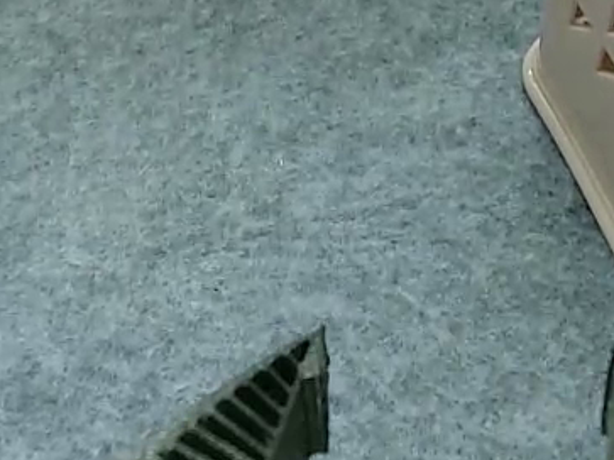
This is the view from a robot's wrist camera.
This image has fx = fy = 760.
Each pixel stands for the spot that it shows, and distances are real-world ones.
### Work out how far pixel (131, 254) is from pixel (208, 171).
That's roughly 1.4 in.

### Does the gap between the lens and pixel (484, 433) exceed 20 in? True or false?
False.

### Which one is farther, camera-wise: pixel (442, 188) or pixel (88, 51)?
Pixel (88, 51) sits farther back.

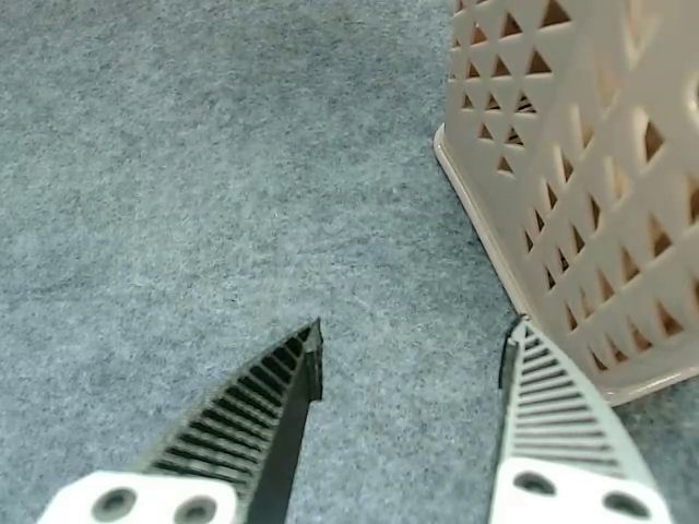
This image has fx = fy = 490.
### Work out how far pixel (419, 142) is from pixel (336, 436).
That's roughly 5.5 in.

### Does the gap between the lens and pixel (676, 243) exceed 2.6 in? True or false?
True.

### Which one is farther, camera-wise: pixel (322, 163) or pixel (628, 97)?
Pixel (322, 163) sits farther back.

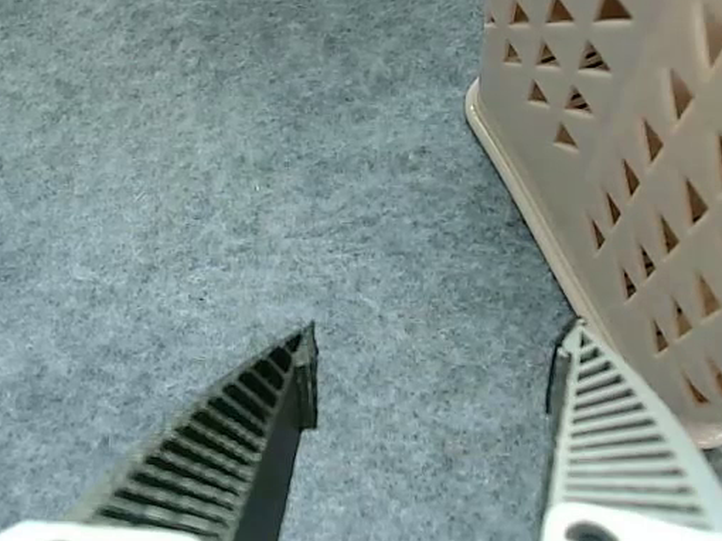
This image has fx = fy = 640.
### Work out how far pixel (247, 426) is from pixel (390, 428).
That's roughly 3.9 in.

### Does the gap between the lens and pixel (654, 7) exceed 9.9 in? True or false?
False.

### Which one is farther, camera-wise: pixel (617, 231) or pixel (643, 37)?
Pixel (617, 231) sits farther back.

